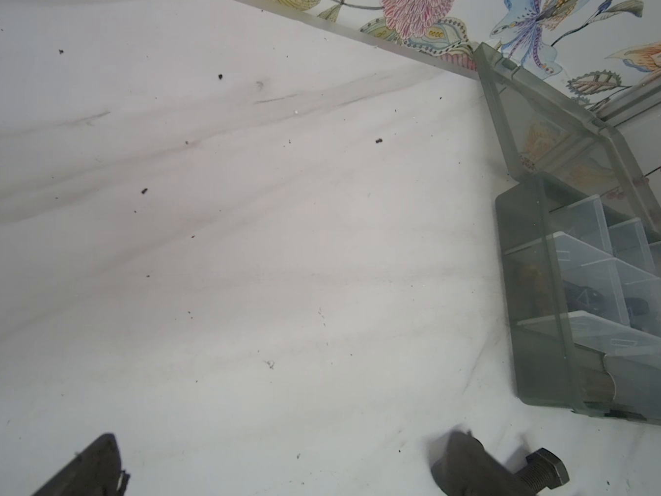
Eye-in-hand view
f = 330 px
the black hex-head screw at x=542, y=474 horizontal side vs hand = right
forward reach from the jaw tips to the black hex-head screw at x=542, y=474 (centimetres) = 9
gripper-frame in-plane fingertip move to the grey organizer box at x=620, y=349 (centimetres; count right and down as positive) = [32, 12]
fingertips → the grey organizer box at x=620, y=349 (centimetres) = 39
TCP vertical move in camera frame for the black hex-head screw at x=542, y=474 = down
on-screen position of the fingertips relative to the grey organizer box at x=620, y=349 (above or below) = below
